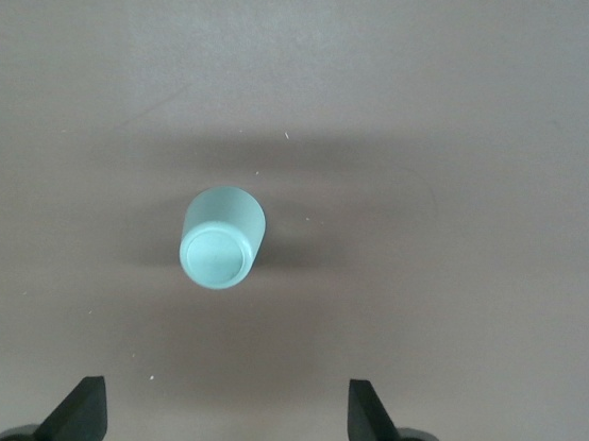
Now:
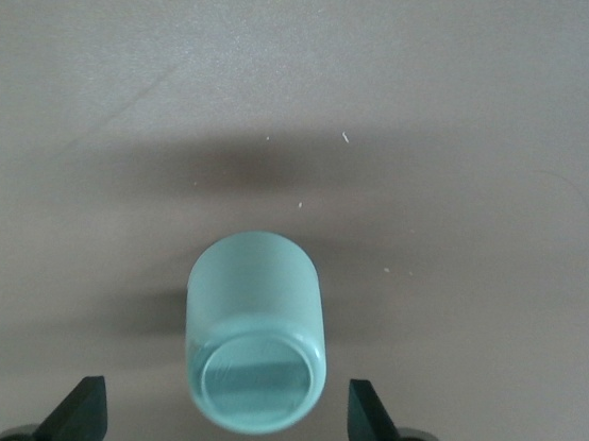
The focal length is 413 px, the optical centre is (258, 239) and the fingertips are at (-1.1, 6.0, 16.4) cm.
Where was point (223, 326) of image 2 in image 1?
[200, 227]
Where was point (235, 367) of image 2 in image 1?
[204, 249]
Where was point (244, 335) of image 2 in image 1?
[210, 232]
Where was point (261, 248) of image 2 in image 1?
[230, 194]
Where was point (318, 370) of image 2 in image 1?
[248, 256]
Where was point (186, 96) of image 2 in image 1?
[196, 101]
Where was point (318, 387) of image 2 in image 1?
[247, 266]
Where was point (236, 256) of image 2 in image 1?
[214, 197]
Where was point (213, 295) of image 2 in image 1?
[197, 215]
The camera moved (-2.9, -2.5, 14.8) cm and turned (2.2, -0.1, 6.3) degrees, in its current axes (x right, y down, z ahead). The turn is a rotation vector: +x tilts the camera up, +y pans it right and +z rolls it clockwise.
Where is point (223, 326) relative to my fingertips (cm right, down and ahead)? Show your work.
Match in image 1: (200, 227)
Lens distortion: small
Without the rotation = (200, 227) rotated by (-2.2, 0.1, -6.3) degrees = (201, 249)
Shift in y = 249 - 326 = -77 px
Pixels from centre = 249 - 239 = 10 px
Depth = (focal length × move down - pixels from centre × move ahead) / shift = (413 × (-2.5) - 10 × 14.8) / (-77) = (-1032.5 - 148) / (-77) = -1180.5 / (-77) = 15.3 cm
Right of the camera = (x - centre x) × depth / focal length = (223 - 258) × 15.3 / 413 = -1.3 cm
Down from the camera = (y - centre y) × depth / focal length = (326 - 239) × 15.3 / 413 = 3.2 cm
From the fingertips = (right, down, depth) - fingertips = (-1.3, 3.2, 15.3) - (-1.1, 6.0, 16.4) = (-0.2, -2.8, -1.1) cm
Between the fingers? no
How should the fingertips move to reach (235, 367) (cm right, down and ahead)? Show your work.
Match in image 1: (204, 249)
Lens distortion: small
Without the rotation = (204, 249) rotated by (-2.2, 0.1, -6.3) degrees = (207, 271)
Shift in y = 271 - 367 = -96 px
Pixels from centre = 271 - 239 = 32 px
Depth = (focal length × move down - pixels from centre × move ahead) / shift = (413 × (-2.5) - 32 × 14.8) / (-96) = (-1032.5 - 473.6) / (-96) = -1506.1 / (-96) = 15.7 cm
Right of the camera = (x - centre x) × depth / focal length = (235 - 258) × 15.7 / 413 = -0.9 cm
Down from the camera = (y - centre y) × depth / focal length = (367 - 239) × 15.7 / 413 = 4.9 cm
From the fingertips = (right, down, depth) - fingertips = (-0.9, 4.9, 15.7) - (-1.1, 6.0, 16.4) = (0.2, -1.1, -0.7) cm
Between the fingers? maybe
